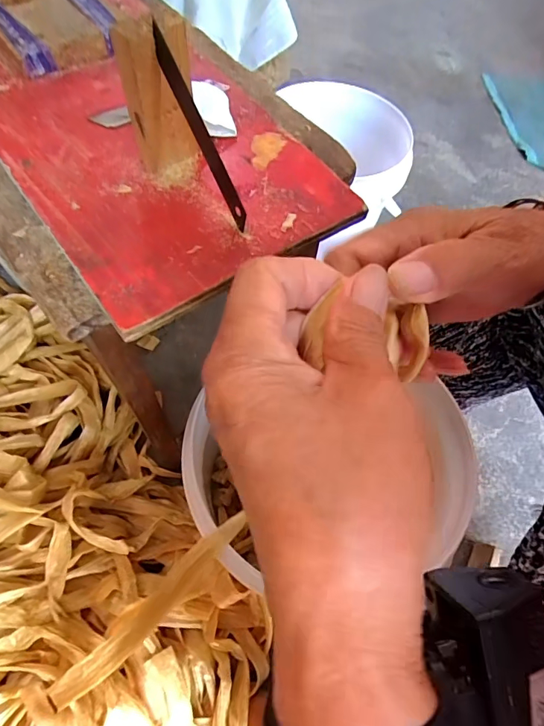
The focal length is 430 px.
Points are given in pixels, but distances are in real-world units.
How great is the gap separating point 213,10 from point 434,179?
24.83 inches

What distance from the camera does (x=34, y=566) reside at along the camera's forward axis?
473 mm

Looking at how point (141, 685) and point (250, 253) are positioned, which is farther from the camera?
point (141, 685)

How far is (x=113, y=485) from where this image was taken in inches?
21.89

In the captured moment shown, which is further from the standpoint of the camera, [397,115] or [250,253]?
[397,115]

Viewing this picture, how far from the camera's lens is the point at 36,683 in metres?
0.409

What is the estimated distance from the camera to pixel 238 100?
0.305 meters

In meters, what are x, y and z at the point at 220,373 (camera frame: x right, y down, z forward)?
(-0.015, 0.003, 0.127)

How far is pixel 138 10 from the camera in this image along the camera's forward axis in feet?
1.164

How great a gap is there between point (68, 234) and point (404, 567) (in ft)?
0.762

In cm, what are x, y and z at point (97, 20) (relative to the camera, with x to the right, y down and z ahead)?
(-12.5, -24.4, 30.5)

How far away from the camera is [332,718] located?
3.72 inches

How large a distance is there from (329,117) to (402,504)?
77.3 cm

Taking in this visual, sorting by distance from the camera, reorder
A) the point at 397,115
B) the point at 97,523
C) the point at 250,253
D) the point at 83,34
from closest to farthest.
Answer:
1. the point at 250,253
2. the point at 83,34
3. the point at 97,523
4. the point at 397,115

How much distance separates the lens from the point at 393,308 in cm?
17.3

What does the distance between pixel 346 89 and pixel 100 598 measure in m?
0.792

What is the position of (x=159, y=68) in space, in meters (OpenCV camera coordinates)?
(-0.057, -0.150, 0.219)

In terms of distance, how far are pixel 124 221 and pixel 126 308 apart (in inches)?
2.36

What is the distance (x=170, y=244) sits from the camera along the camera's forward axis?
0.238 meters

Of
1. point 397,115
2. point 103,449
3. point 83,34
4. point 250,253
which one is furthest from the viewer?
point 397,115

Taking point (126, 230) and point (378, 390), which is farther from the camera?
point (126, 230)

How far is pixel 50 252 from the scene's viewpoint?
0.245 meters

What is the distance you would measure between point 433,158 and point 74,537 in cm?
108.9
